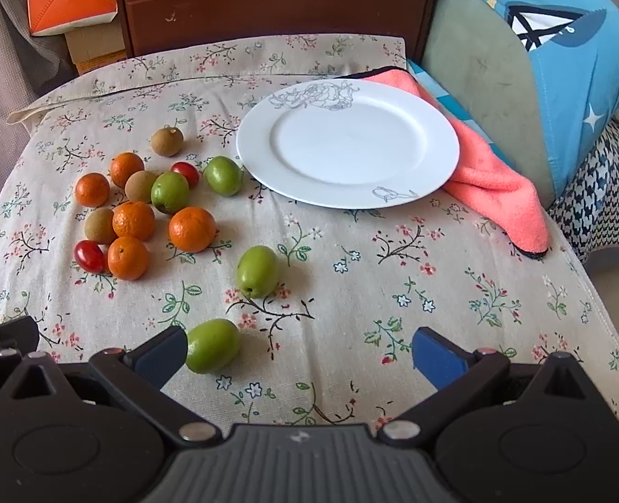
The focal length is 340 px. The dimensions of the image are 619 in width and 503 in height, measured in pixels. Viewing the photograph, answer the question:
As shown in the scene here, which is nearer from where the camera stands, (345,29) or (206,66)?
(206,66)

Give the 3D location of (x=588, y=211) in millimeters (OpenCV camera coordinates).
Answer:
(366, -51, 344)

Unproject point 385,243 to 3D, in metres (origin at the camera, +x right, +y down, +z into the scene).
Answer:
(0.056, -0.006, 0.253)

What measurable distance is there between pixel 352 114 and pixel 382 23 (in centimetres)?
22.8

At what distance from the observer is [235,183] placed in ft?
0.846

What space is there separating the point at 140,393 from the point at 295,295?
15.8 cm

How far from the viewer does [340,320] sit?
0.214 metres

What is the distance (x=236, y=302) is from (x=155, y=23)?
0.403 metres

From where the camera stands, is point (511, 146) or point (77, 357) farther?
point (511, 146)

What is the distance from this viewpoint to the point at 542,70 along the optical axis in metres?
0.265

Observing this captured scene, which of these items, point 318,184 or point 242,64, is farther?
point 242,64

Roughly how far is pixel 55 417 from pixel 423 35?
1.974 ft

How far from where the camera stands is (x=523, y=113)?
0.316 m

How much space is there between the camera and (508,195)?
0.268 metres

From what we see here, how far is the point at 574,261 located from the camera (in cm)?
26.4

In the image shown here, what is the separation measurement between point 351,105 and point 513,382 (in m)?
0.329

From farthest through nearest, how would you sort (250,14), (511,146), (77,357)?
1. (250,14)
2. (511,146)
3. (77,357)

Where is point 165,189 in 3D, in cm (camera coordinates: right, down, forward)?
(-10.7, -4.6, 24.0)

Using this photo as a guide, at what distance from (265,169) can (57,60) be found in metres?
0.519

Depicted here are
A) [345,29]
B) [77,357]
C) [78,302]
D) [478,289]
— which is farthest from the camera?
[345,29]

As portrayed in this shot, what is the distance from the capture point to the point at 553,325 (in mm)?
222

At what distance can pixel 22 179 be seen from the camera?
0.274 meters

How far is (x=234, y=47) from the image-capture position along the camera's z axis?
0.388 m
